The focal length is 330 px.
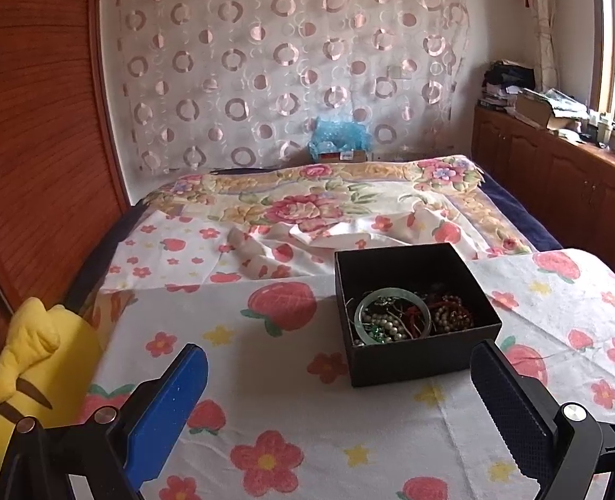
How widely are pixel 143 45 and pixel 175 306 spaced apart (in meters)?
1.98

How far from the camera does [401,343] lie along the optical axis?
0.23 metres

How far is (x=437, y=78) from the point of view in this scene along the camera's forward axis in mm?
1761

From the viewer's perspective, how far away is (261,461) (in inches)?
8.09

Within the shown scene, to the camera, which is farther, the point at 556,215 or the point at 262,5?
the point at 262,5

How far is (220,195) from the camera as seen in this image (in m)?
1.26

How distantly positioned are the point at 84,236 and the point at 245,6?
60.48 inches

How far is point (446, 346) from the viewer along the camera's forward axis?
0.23 meters

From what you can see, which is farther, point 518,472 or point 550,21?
point 550,21

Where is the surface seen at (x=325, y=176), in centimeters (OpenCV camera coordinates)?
(7.0, -30.2, 133.6)

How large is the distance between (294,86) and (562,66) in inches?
67.66

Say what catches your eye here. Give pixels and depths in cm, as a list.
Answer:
- strawberry-print cloth [287,423]: 23.3 cm
- black jewelry box [415,314]: 29.1 cm

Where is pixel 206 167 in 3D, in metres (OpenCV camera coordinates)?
(-0.670, -0.537, 2.036)

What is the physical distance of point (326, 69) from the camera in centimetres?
177.3

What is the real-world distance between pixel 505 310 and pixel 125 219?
45.79 inches

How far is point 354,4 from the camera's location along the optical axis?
1.53m

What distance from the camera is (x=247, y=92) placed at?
1.80 meters
